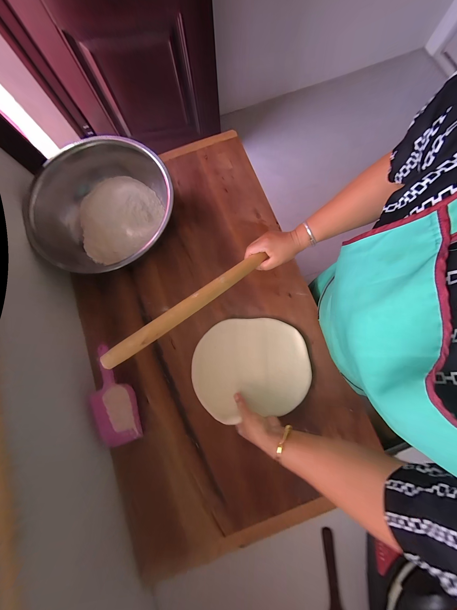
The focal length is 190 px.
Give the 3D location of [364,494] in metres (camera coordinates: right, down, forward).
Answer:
(0.177, 0.246, 0.253)

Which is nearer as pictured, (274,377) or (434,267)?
(434,267)

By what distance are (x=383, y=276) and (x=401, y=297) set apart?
0.096 feet

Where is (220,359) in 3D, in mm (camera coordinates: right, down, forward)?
(-20, 133, 478)

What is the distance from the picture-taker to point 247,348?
48.3 centimetres

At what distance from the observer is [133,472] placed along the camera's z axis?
0.45m

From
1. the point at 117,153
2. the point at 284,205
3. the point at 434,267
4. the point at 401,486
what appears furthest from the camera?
the point at 284,205

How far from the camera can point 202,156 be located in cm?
60.2

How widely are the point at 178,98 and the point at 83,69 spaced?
469mm

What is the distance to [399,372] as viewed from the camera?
164 mm

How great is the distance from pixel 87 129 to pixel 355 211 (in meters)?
1.71

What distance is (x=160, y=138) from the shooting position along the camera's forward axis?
1.26m

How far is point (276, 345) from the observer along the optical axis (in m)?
0.48

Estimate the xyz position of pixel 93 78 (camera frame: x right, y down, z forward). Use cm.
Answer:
(-70.4, -118.0, 101.7)

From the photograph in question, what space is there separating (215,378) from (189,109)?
1523 millimetres

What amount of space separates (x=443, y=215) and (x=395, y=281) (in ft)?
0.18

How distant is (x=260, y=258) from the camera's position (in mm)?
437

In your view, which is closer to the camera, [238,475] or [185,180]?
[238,475]

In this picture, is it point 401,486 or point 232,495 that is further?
point 232,495

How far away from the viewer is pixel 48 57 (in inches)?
37.60

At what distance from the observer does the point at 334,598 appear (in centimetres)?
40.5

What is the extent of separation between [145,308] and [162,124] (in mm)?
1283

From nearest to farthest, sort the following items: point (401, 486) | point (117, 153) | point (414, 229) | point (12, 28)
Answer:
point (414, 229) → point (401, 486) → point (117, 153) → point (12, 28)
